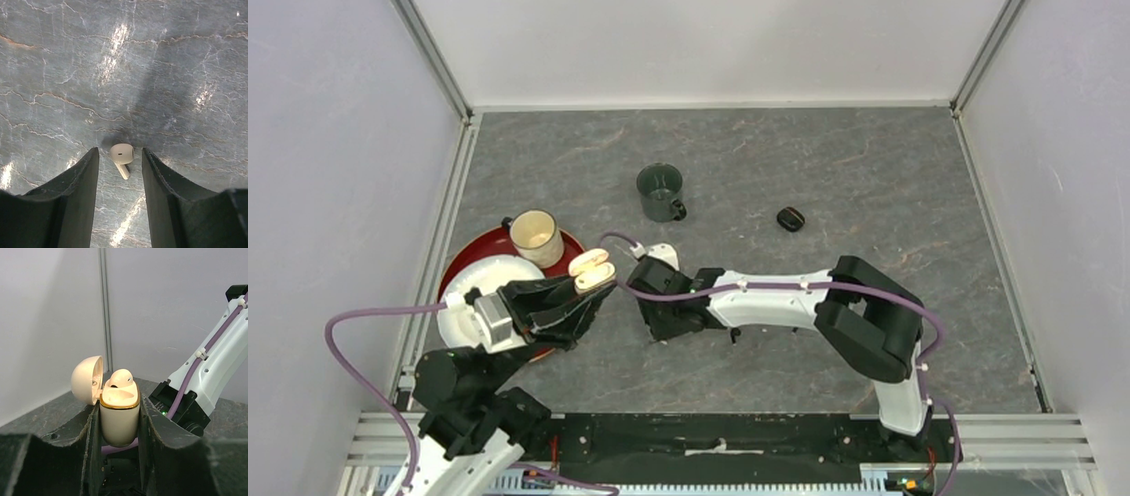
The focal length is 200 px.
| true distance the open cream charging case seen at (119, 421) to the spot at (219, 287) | 78.6 centimeters |
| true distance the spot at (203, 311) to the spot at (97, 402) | 77.9 centimeters |
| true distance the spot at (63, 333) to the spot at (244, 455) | 90.4 centimeters |
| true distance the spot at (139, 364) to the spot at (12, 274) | 65.2 centimeters |
